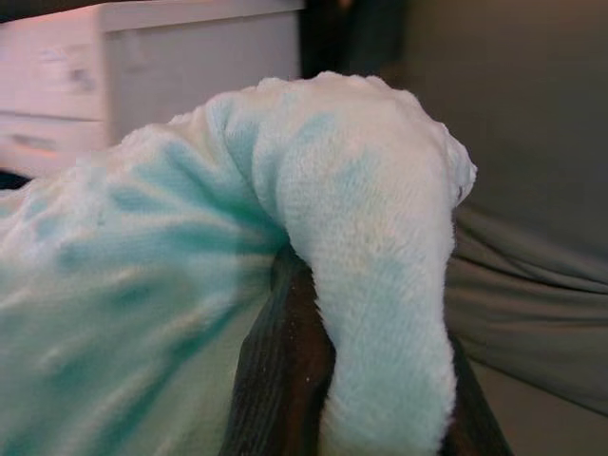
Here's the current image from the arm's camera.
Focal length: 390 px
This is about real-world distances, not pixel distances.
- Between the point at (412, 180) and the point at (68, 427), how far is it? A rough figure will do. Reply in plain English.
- Measured point to point, the point at (68, 427) and the point at (412, 180) are 8 cm apart.
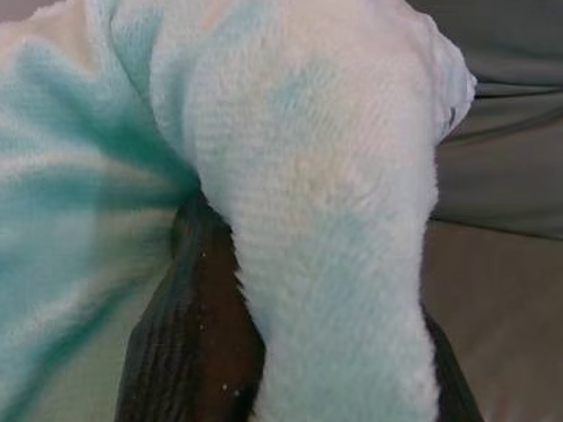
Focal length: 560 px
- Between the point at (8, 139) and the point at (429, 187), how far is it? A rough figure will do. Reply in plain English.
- Measured point to point, the point at (429, 187) and the point at (8, 139) are 7 cm apart.
